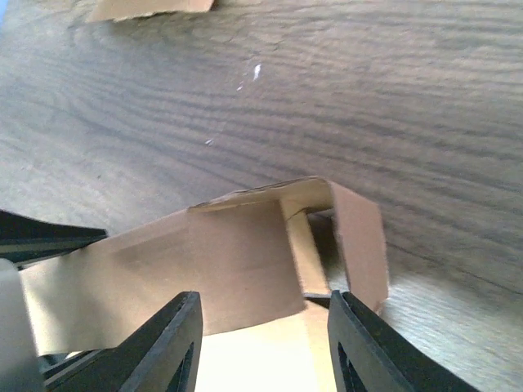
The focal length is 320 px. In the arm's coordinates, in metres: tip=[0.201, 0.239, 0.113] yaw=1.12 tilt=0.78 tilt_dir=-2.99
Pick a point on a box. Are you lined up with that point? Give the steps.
Box: pixel (237, 261)
Going straight down, the gripper lands at: (302, 299)
Error right in the image ~ -0.021 m
Error up in the image ~ 0.014 m
Image right, in the arm's axes = (cos(yaw), sin(yaw)) = (cos(1.12), sin(1.12)) = (0.436, 0.900)
Image up, in the arm's axes = (-sin(yaw), cos(yaw)) = (-0.900, 0.436)
Move = error right * image right + error up * image up = -0.021 * (0.436, 0.900) + 0.014 * (-0.900, 0.436) = (-0.022, -0.013) m
Goal = tip + move = (0.201, 0.239) + (-0.022, -0.013) = (0.179, 0.226) m
Length of the move = sqrt((-0.022)**2 + (-0.013)**2) = 0.026 m
Lined up (within 0.02 m)? 0.026 >= 0.02, so no
